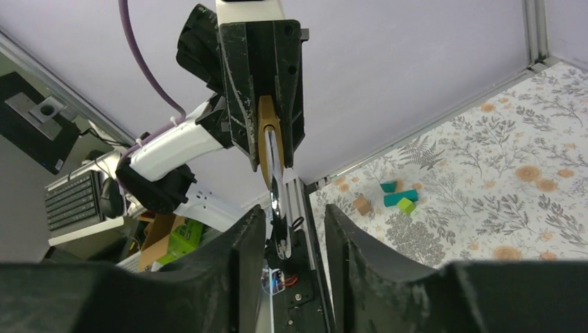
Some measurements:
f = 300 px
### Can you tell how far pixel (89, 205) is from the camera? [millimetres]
804 mm or so.

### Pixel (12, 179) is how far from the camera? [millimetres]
1828 mm.

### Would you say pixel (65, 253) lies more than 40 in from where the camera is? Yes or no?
yes

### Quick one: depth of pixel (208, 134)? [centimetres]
40.5 cm or so.

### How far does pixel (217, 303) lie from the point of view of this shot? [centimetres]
Roughly 5.1 cm.

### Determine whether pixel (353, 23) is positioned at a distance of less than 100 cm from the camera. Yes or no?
yes

